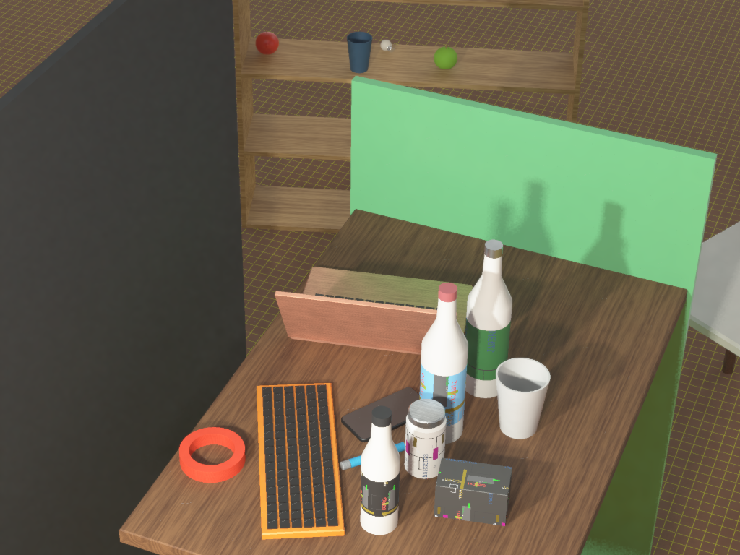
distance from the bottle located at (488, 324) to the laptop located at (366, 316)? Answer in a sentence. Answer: The segment joining the bottle located at (488, 324) and the laptop located at (366, 316) has a length of 0.22 m.
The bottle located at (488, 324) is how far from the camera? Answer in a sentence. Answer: From the lens, the bottle located at (488, 324) is about 2.76 m away.
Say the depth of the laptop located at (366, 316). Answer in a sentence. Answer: The camera is separated from the laptop located at (366, 316) by 2.82 m.
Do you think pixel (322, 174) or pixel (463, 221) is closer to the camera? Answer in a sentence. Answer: Between pixel (322, 174) and pixel (463, 221), the one more in the foreground is pixel (463, 221).
